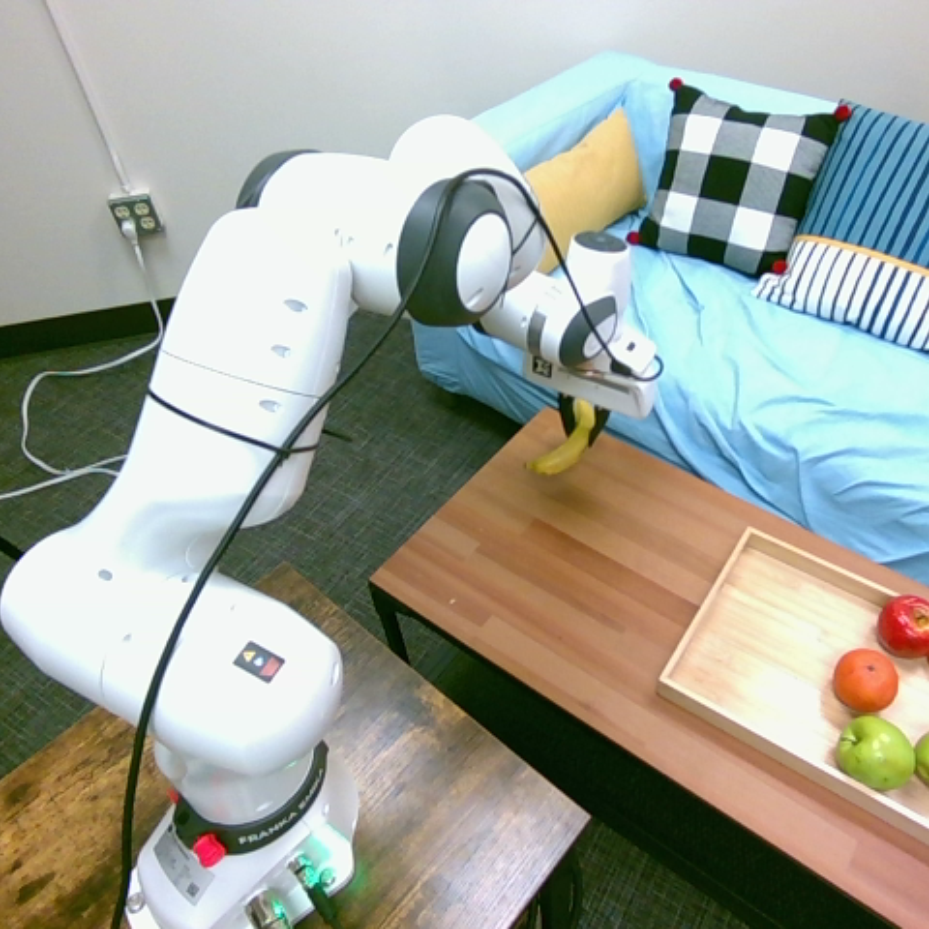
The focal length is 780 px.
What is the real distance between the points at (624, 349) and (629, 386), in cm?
5.8
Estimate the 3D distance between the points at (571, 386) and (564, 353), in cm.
20.3
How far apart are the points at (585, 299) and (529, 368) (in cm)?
24.3
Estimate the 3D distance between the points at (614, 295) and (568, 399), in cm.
23.9
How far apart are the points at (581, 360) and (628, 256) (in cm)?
14.7
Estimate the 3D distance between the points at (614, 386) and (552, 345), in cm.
18.7
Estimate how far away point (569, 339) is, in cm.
91.6
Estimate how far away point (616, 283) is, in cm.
96.0
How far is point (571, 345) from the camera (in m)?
0.92
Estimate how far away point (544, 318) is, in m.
0.92
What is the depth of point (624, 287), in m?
0.98
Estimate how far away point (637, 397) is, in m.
1.08
